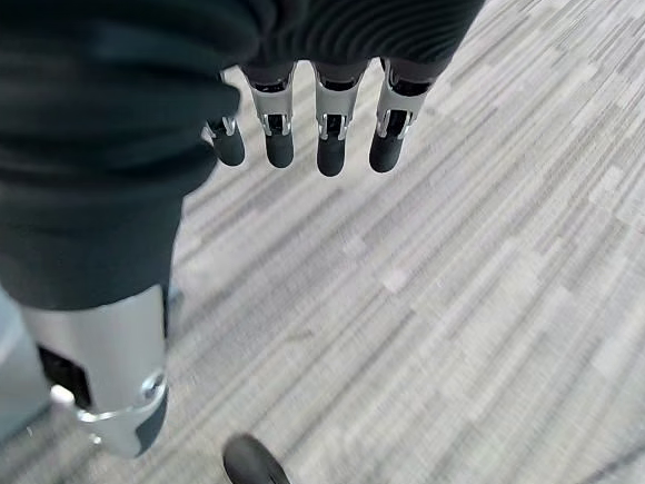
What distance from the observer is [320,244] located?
674 millimetres

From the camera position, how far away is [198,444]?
52.0cm

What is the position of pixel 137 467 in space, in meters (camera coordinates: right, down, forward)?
(-0.277, 0.338, 0.502)

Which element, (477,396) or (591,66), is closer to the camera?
(477,396)

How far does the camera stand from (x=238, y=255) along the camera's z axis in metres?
0.656

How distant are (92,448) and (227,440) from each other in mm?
205

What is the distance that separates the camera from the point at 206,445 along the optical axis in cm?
52.0

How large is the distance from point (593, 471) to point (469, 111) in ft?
2.362

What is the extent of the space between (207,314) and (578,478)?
2.088 feet

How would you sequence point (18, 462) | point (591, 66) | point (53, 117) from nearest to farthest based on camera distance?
point (53, 117) < point (18, 462) < point (591, 66)

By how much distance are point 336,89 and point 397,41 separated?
7.4 centimetres

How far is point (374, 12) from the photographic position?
0.070m

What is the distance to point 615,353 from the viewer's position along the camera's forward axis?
61.6 centimetres

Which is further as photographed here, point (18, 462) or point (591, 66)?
point (591, 66)

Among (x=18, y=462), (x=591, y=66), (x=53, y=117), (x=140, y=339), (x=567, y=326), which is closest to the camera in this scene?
(x=53, y=117)

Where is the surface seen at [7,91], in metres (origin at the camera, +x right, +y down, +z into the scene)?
(-0.034, -0.016, 0.036)

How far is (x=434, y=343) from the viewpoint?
60.7 centimetres

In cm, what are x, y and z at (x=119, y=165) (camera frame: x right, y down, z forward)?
(-2.6, -1.0, 4.5)

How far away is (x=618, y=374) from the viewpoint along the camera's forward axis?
60.1 cm

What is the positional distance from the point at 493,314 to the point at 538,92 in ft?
1.902

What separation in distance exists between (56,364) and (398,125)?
14.8 centimetres

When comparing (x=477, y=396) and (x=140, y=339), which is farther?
(x=477, y=396)

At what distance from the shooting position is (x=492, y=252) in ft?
2.257
